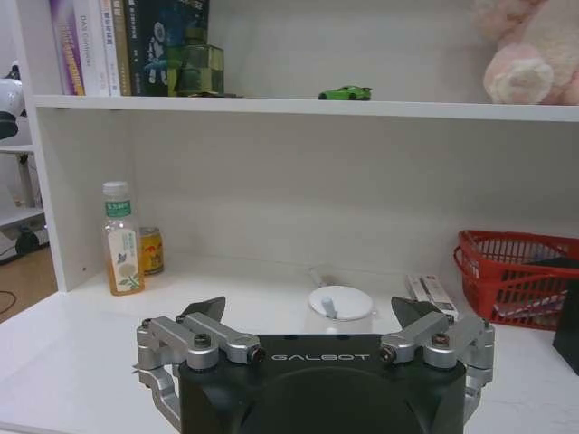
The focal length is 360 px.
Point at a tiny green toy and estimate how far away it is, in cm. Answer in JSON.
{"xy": [348, 92], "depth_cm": 52.5}
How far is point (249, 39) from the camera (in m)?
0.695
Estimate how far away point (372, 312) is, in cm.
44.9
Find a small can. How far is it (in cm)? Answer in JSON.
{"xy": [151, 241], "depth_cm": 70.9}
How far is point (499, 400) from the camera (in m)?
0.430
